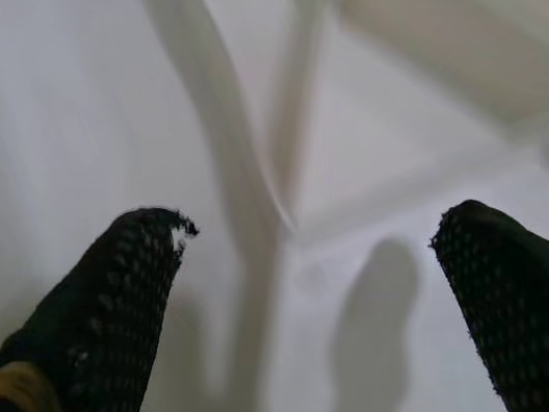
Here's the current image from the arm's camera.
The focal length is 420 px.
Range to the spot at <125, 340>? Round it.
7 cm

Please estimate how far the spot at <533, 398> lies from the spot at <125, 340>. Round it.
7 cm

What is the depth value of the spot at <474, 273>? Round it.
9 cm

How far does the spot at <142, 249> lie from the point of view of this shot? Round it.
8 cm

